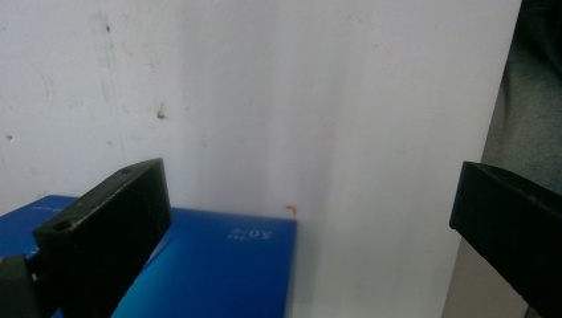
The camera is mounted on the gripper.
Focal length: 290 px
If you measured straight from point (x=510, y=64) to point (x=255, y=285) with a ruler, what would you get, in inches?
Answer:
13
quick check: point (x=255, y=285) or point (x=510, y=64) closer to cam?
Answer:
point (x=255, y=285)
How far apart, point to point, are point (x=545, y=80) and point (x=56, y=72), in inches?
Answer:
18
